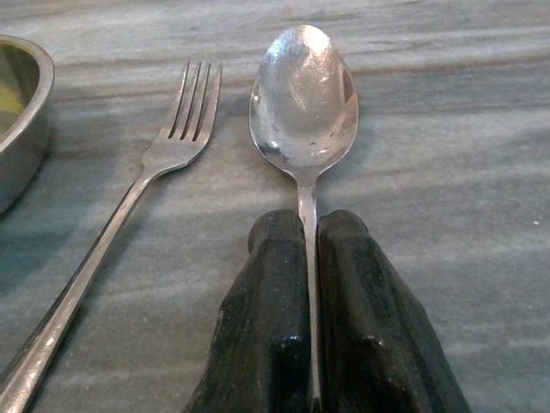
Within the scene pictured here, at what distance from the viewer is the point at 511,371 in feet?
0.243

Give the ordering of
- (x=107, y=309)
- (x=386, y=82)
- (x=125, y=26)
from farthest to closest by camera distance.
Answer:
1. (x=125, y=26)
2. (x=386, y=82)
3. (x=107, y=309)

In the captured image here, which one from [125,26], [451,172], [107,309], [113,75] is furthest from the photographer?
[125,26]

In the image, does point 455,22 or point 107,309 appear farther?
point 455,22

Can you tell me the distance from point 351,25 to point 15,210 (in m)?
0.177

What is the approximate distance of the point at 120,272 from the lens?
0.318ft

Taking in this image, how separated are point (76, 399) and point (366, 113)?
4.97 inches

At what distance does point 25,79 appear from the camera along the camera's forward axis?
0.467 feet

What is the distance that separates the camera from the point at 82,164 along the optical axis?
0.127 meters

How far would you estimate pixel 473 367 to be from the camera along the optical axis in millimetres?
75

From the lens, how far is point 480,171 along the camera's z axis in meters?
0.112

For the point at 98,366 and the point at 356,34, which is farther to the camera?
the point at 356,34

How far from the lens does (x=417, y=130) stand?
0.127 m

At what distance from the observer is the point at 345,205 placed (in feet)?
0.349

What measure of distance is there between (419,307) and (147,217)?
0.267ft

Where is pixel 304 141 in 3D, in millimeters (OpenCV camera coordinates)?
(11, -21, 122)

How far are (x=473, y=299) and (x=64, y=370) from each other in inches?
3.91

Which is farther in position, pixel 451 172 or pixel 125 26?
pixel 125 26

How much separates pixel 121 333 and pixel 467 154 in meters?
0.119

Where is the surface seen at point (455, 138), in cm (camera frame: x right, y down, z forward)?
(6.5, -2.3, 12.3)

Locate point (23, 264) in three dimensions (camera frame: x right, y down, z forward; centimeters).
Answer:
(-7.3, 1.8, 10.0)

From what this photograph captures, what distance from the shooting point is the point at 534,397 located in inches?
2.79
